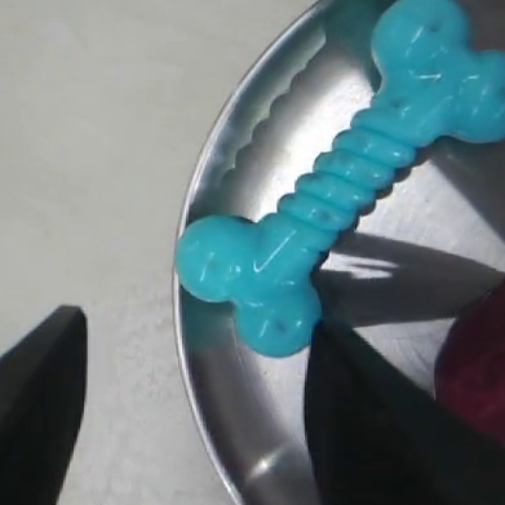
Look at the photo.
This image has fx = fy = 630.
How far should the hand move laterally to line up with the bone @ x=355, y=175? No need to be exact. Tell me briefly. -> About 57 millimetres to the right, I think.
Is the gripper more to the left than the plate @ x=261, y=430 is? -> Yes.
From the fingertips, how far forward (along the gripper axis) is the plate @ x=261, y=430? No need to be exact. Tell me briefly. -> Estimated 91 millimetres.
As the gripper's camera sees it, which way, up or down, to aim at the plate @ x=261, y=430? Answer in a sentence. -> The answer is down.
fingertips to the bone @ x=355, y=175, forward component along the approach axis only? No need to be exact. Tell me briefly. -> Roughly 102 millimetres ahead of the tips.
wrist cam: the bone @ x=355, y=175 above or below the jaws' center line, how far
No need to be exact. Tell me briefly. -> Roughly 6 millimetres up.
